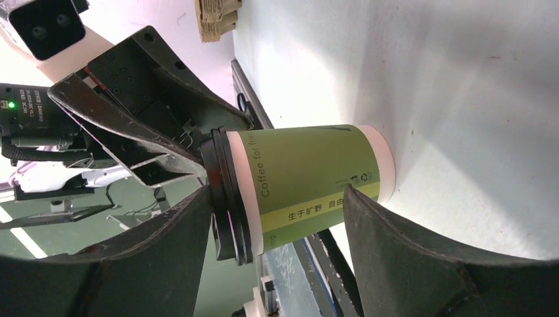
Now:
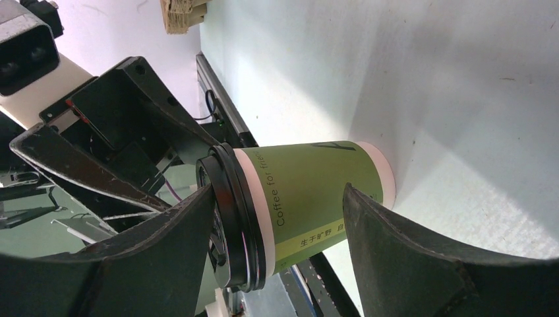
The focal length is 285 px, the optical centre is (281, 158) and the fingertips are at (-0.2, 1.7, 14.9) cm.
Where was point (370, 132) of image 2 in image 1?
[371, 121]
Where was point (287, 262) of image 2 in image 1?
[277, 236]
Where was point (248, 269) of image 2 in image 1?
[234, 242]
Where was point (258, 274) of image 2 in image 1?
[245, 246]
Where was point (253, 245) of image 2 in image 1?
[238, 221]
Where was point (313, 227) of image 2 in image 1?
[302, 202]
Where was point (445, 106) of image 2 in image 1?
[438, 91]
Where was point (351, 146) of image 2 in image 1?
[347, 128]
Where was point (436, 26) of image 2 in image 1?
[426, 9]
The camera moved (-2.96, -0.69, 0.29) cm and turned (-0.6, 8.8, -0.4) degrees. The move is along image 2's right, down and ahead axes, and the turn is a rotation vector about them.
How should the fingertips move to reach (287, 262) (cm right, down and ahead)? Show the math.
In image 1: (277, 236)
Lens distortion: small
Corrected for the turn = (277, 236) rotated by (0.6, -8.8, 0.4) degrees = (232, 234)
Shift in x = 232 − 287 = -55 px
Pixels from centre = 232 − 281 = -49 px
Depth = (focal length × move right − pixels from centre × move ahead) / shift = (285 × (-2.96) − (-49) × 0.29) / (-55) = (-843.6 − (-14.21)) / (-55) = -829.39 / (-55) = 15.1 cm
Right of the camera = (x − centre x) × depth / focal length = (287 − 281) × 15.1 / 285 = 0.3 cm
Down from the camera = (y − centre y) × depth / focal length = (262 − 158) × 15.1 / 285 = 5.5 cm
From the fingertips = (right, down, depth) − fingertips = (0.3, 5.5, 15.1) − (-0.2, 1.7, 14.9) = (0.5, 3.8, 0.2) cm
Between the fingers? no
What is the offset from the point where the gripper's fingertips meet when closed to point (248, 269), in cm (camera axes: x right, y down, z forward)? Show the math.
In image 1: (234, 242)
Lens distortion: small
Corrected for the turn = (234, 242) rotated by (0.6, -8.8, 0.4) degrees = (187, 241)
Shift in x = 187 − 248 = -61 px
Pixels from centre = 187 − 281 = -94 px
Depth = (focal length × move right − pixels from centre × move ahead) / shift = (285 × (-2.96) − (-94) × 0.29) / (-61) = (-843.6 − (-27.26)) / (-61) = -816.34 / (-61) = 13.4 cm
Right of the camera = (x − centre x) × depth / focal length = (248 − 281) × 13.4 / 285 = -1.6 cm
Down from the camera = (y − centre y) × depth / focal length = (269 − 158) × 13.4 / 285 = 5.2 cm
From the fingertips = (right, down, depth) − fingertips = (-1.6, 5.2, 13.4) − (-0.2, 1.7, 14.9) = (-1.4, 3.5, -1.5) cm
Between the fingers? maybe
